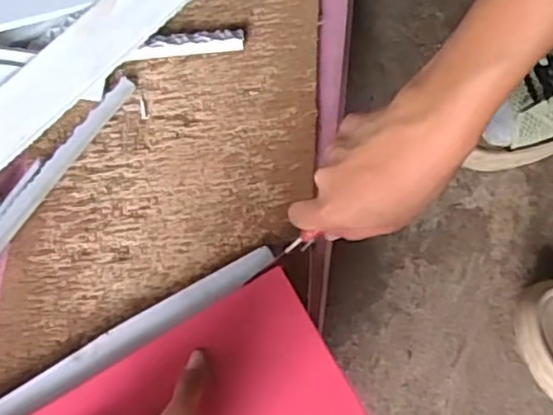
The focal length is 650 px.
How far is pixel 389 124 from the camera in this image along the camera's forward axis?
345 millimetres

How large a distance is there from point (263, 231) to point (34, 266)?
0.171m

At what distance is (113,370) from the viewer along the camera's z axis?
443 millimetres

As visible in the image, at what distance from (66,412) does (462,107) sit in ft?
1.030

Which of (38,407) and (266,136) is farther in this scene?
(266,136)

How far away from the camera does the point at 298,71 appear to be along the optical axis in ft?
1.658

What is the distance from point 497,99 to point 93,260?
310 millimetres

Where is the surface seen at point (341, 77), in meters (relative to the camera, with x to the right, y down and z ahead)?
(0.052, -0.106, 0.511)

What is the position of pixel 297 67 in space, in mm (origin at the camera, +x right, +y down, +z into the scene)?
(17, -113, 506)

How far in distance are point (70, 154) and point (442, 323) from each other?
0.320 meters

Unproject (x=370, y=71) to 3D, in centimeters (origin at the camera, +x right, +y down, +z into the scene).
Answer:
(8.6, -12.6, 58.3)

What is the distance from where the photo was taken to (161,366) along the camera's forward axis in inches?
17.42

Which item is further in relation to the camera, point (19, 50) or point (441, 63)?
point (19, 50)

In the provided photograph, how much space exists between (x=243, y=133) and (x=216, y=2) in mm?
119

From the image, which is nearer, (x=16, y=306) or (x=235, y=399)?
(x=235, y=399)

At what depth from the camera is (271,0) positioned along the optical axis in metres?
0.522

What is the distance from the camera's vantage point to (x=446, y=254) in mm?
541

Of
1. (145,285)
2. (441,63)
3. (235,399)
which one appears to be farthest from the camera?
(145,285)

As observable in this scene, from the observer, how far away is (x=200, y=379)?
0.422 m

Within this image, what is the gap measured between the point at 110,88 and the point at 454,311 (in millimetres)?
326

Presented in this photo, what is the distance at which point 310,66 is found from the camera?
506 millimetres

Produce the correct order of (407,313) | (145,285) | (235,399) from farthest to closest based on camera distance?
1. (407,313)
2. (145,285)
3. (235,399)

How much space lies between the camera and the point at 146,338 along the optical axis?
1.478ft
